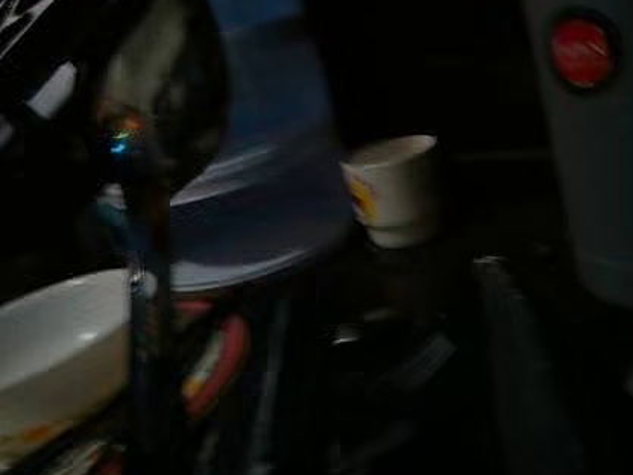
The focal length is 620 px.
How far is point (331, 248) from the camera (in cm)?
56.5
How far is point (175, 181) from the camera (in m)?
0.20
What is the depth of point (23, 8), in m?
0.16
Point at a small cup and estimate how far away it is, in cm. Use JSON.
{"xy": [396, 190], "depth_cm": 51.9}
